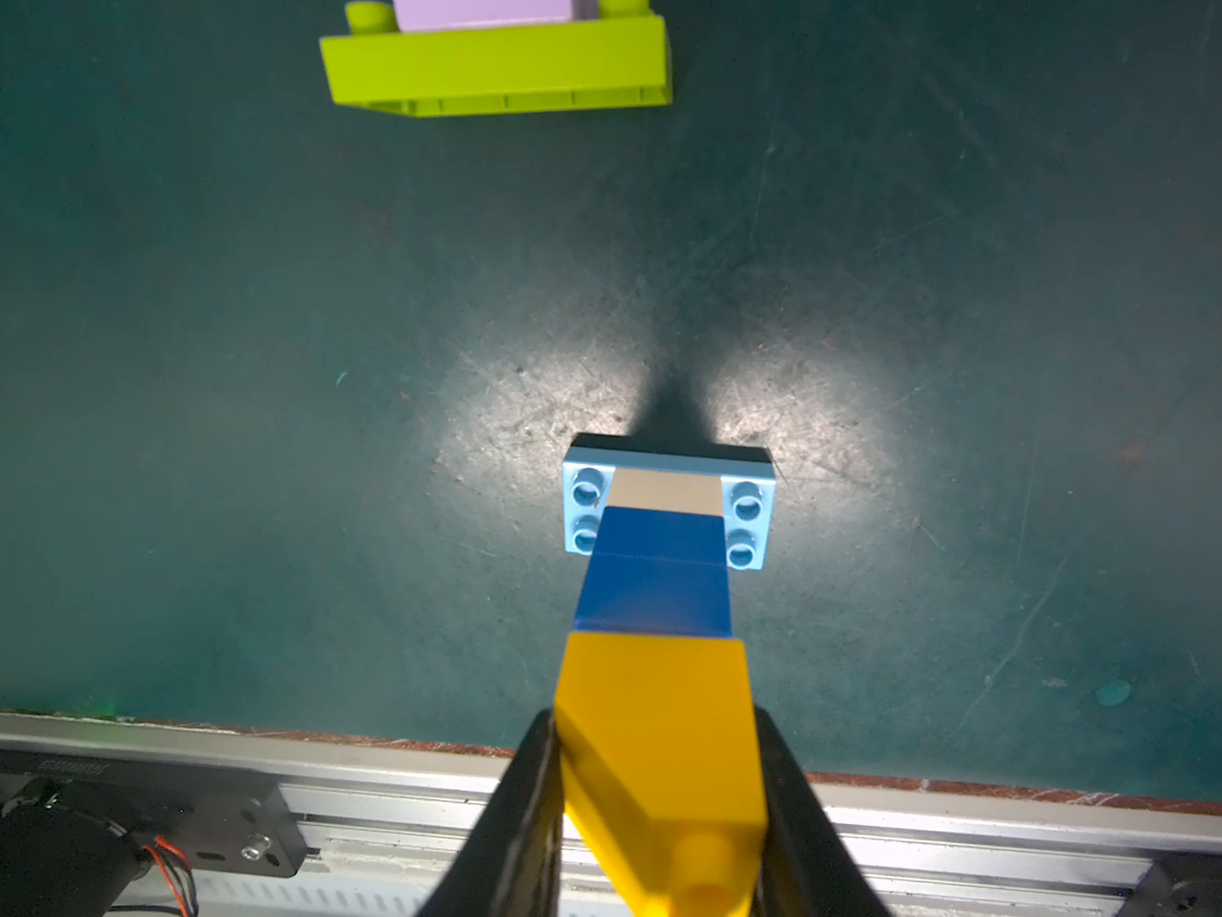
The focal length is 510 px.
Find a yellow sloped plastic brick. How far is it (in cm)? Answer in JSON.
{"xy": [655, 714], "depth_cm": 8.4}
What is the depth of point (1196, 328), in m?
0.133
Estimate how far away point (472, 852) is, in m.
0.065
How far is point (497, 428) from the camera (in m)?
0.163
